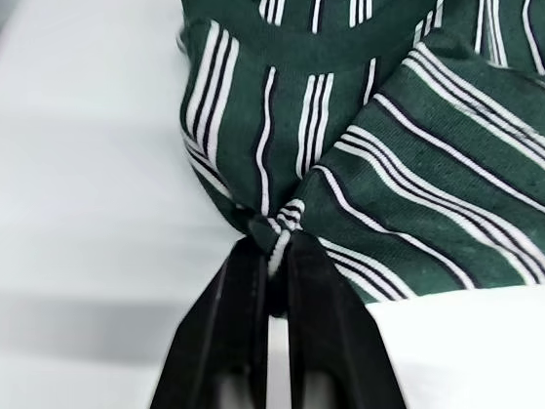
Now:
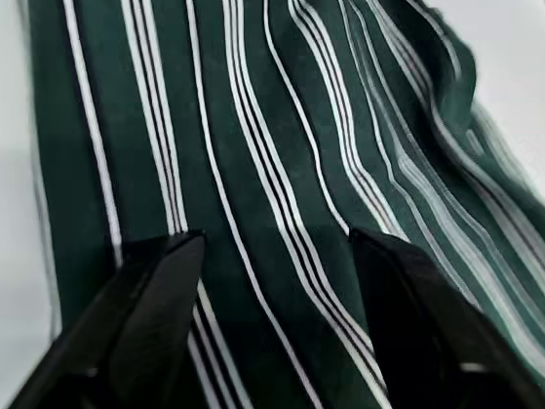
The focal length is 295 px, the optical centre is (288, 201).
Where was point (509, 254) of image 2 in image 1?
out of view
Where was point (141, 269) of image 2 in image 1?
on the gripper
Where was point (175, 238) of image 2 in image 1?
on the gripper
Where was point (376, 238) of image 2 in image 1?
on the gripper
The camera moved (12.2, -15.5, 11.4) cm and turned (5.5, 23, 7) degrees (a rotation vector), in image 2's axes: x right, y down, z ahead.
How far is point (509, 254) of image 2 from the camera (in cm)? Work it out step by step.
Match in image 1: out of view, so can't triangulate
Depth ≈ 16.7 cm
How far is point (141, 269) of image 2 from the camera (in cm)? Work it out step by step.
Match in image 1: it moves with the camera, so can't triangulate
Depth ≈ 6.7 cm
